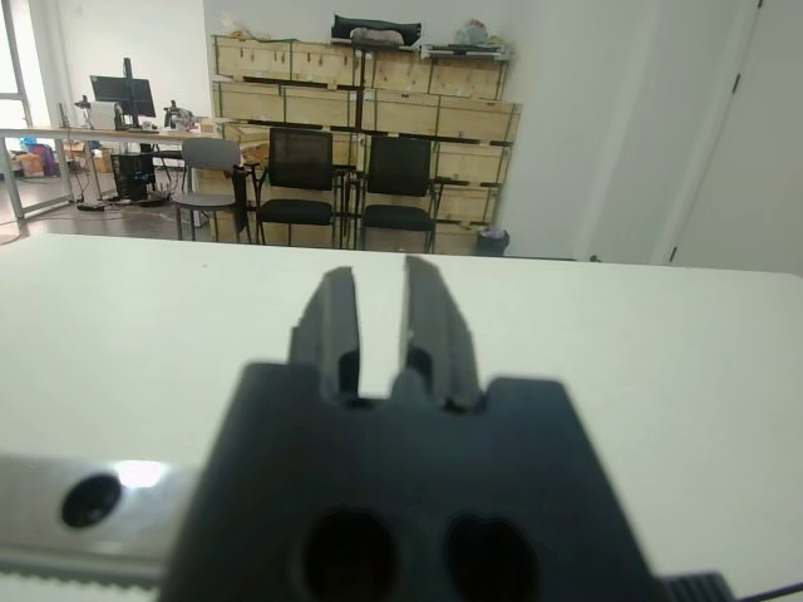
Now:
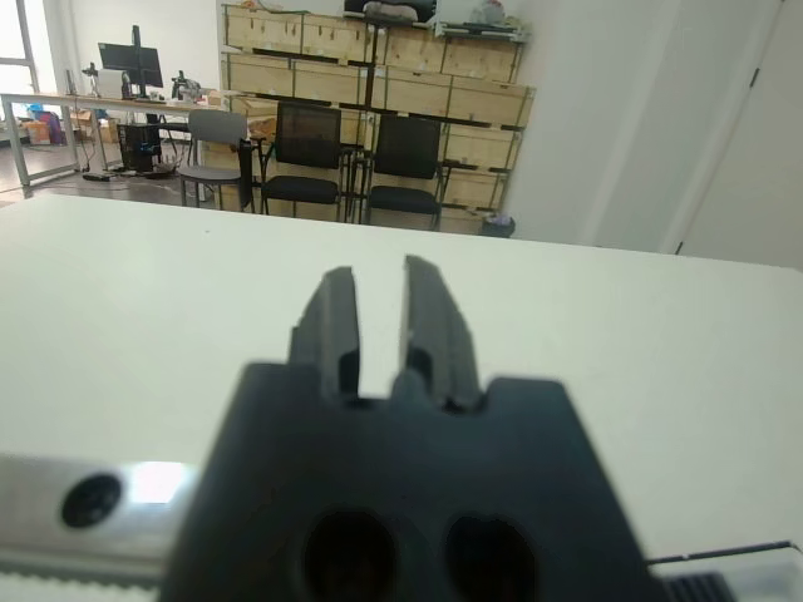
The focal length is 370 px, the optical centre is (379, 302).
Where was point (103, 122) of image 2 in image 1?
[97, 152]
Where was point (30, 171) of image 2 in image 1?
[25, 203]
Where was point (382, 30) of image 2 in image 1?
[369, 55]
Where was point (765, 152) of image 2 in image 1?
[752, 156]
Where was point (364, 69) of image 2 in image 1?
[353, 93]
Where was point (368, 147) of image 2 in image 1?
[360, 168]
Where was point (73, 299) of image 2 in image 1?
[66, 346]
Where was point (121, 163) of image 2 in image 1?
[115, 192]
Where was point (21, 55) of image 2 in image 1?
[14, 90]
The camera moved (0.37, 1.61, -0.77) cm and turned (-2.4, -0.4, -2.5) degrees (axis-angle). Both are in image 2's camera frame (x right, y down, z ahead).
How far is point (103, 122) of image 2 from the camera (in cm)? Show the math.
In image 1: (97, 152)
Lens distortion: small
Corrected for the turn = (97, 152) rotated by (2.4, 0.4, 2.5) degrees = (103, 122)
Disparity in x = 103 - 103 = 0 px, too small to triangulate
Depth by eye ≈ 342.4 cm
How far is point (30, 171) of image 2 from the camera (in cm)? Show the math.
In image 1: (25, 203)
Lens distortion: small
Corrected for the turn = (25, 203) rotated by (2.4, 0.4, 2.5) degrees = (30, 171)
Disparity in x = 30 - 30 = 0 px, too small to triangulate
Depth by eye ≈ 292.2 cm
